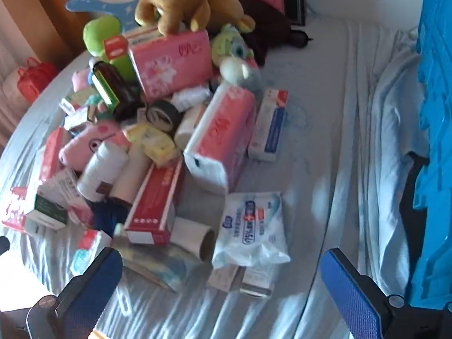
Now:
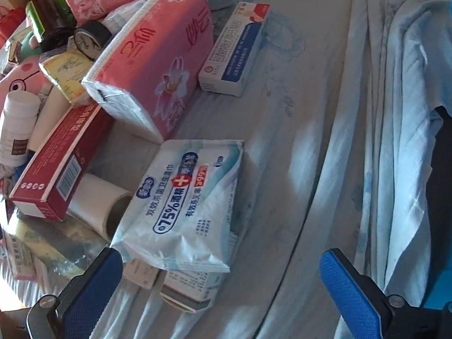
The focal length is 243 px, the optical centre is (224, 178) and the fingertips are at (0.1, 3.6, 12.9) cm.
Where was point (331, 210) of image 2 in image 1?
[341, 229]
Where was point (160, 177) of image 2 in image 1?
[234, 216]
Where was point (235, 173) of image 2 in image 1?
[280, 211]
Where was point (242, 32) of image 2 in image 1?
[272, 115]
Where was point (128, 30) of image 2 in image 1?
[209, 119]
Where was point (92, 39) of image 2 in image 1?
[165, 116]
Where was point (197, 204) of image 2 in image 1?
[264, 228]
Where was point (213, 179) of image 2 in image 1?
[269, 215]
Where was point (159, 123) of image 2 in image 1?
[229, 182]
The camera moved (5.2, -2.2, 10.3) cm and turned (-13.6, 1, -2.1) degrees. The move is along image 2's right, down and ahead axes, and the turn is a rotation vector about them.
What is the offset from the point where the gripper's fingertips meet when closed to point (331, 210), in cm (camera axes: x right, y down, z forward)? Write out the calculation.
Match in image 1: (341, 229)
Lens distortion: too large to triangulate
Estimated depth ≈ 16.4 cm
Right of the camera ≈ 7.8 cm
Down from the camera ≈ 2.4 cm
Offset = (right, down, depth) - fingertips = (7.8, 2.4, 16.4) - (0.1, 3.6, 12.9) = (7.7, -1.2, 3.5) cm
Would closing now pinch that exact spot? no
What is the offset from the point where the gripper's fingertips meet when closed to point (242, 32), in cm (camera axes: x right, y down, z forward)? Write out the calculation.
Match in image 1: (272, 115)
Lens distortion: significant, but it mostly cancels in the depth
Corrected for the turn = (272, 115) rotated by (13.6, -1, 2.1) degrees = (276, 50)
Parallax in x = 276 - 242 = 34 px
Pixels from centre = 276 - 224 = 52 px
Depth = (focal length * move right - pixels from centre * move ahead) / parallax = (243 * 5.2 - 52 * 10.3) / 34 = (1263.6 - 535.6) / 34 = 728 / 34 = 21.4 cm
Right of the camera ≈ 1.8 cm
Down from the camera ≈ -14.8 cm
Offset = (right, down, depth) - fingertips = (1.8, -14.8, 21.4) - (0.1, 3.6, 12.9) = (1.7, -18.4, 8.5) cm
Would closing now pinch that exact spot? no
